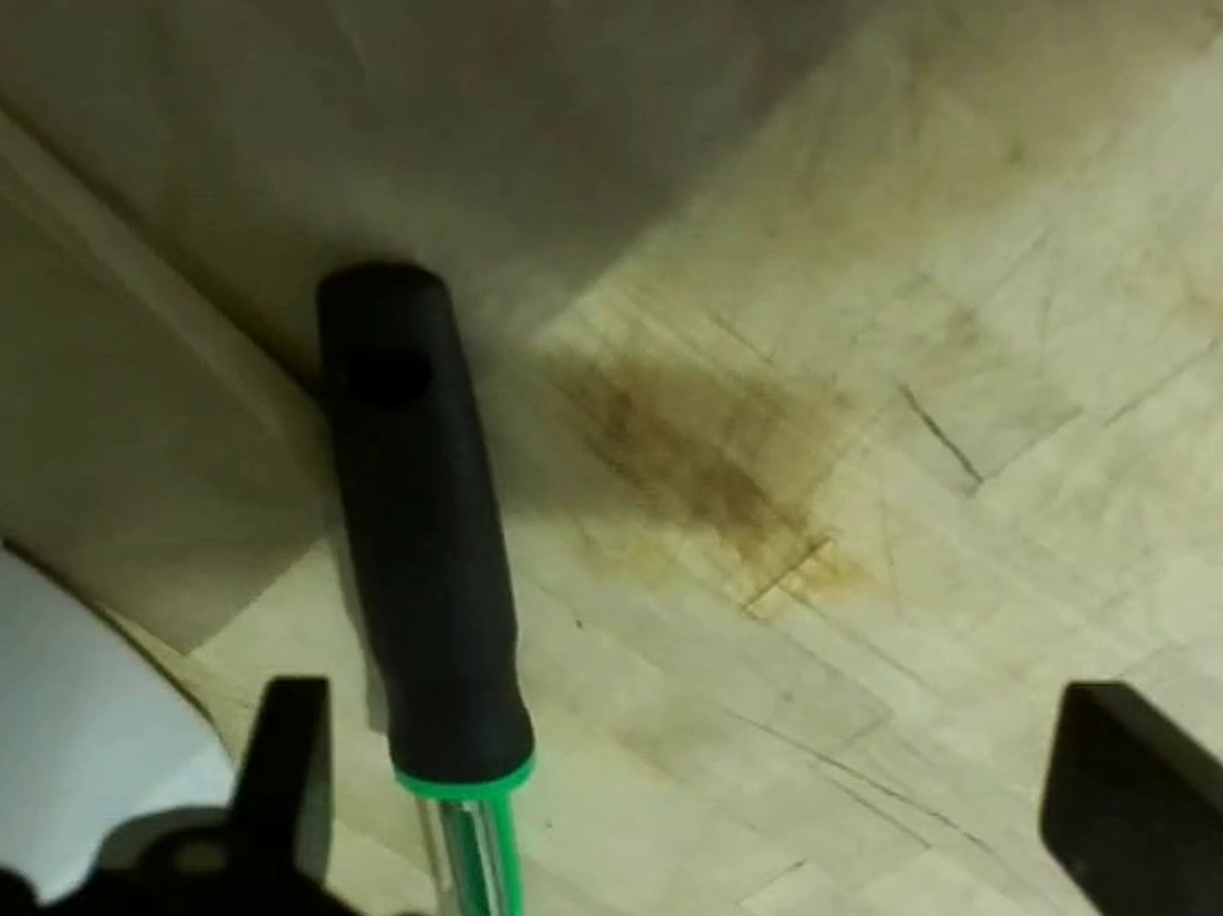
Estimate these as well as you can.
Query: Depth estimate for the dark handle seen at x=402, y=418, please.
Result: 22.5 centimetres or so.
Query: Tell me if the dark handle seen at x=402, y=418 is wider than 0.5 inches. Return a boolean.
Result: True
